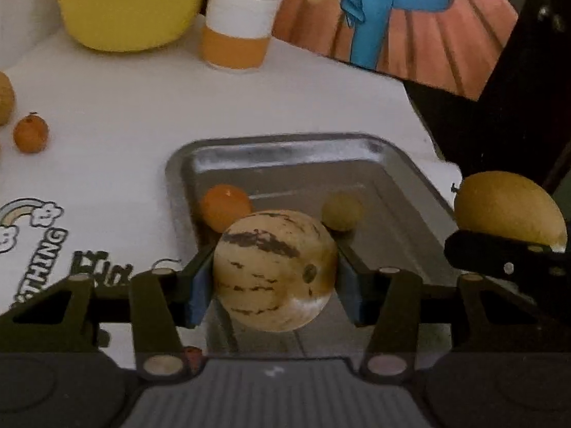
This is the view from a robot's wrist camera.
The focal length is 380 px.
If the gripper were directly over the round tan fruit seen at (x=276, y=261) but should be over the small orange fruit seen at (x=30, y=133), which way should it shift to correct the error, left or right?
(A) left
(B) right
(A) left
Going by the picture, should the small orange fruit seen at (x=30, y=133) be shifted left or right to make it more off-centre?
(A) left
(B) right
(A) left
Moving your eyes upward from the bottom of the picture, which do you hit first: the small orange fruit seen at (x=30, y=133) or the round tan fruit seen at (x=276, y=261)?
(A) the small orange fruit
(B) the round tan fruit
(B) the round tan fruit
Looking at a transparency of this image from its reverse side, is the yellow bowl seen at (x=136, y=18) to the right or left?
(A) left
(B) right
(B) right
